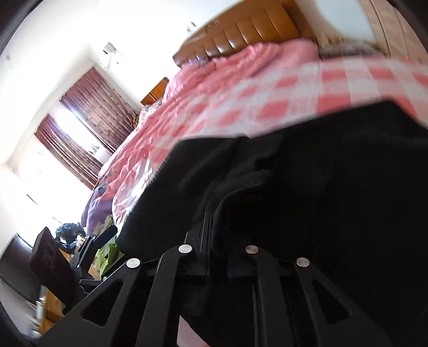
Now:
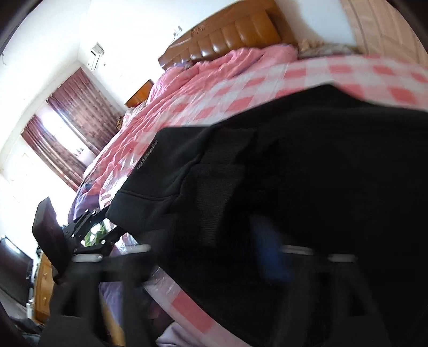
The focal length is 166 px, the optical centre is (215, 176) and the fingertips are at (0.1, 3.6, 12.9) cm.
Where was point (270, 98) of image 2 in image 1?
[311, 104]
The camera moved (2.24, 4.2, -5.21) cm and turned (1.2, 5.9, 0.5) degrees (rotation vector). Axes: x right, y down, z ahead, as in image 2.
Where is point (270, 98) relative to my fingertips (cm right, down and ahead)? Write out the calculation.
Match in image 1: (311, 104)
Lens distortion: too large to triangulate
Estimated depth: about 28.1 cm
Right of the camera: about 10.7 cm
Down from the camera: about -15.2 cm
Offset = (right, down, depth) - fingertips = (10.7, -15.2, 28.1) - (0.1, 3.6, 12.9) = (10.6, -18.8, 15.2) cm
Is that point where the fingertips would close? no
